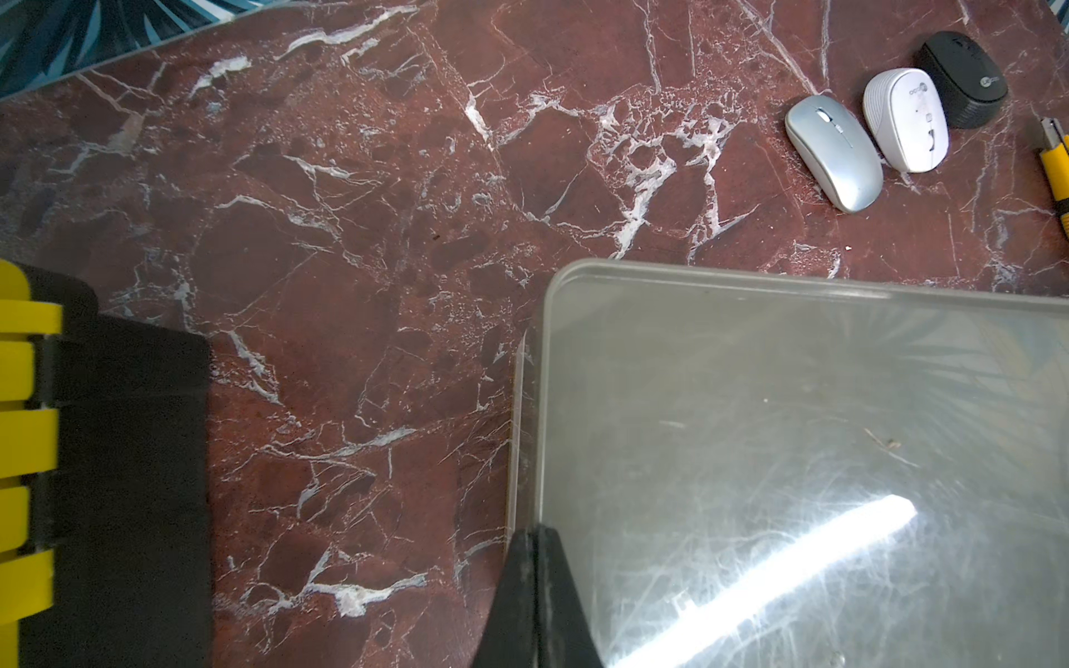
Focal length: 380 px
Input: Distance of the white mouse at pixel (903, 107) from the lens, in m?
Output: The depth is 0.35m.
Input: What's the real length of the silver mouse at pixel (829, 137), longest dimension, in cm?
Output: Maybe 11cm.
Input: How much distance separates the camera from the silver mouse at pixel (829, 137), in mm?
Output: I'd say 342mm.
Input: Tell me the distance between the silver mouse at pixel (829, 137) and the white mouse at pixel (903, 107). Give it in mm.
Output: It's about 80mm.
